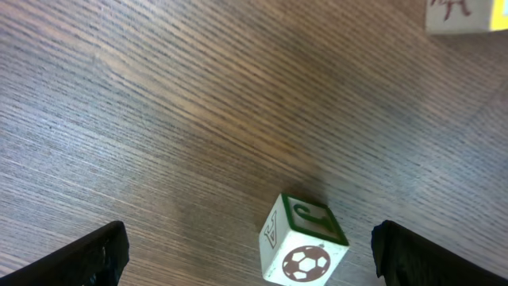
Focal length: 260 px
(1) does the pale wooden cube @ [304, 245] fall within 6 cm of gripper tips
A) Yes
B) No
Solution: A
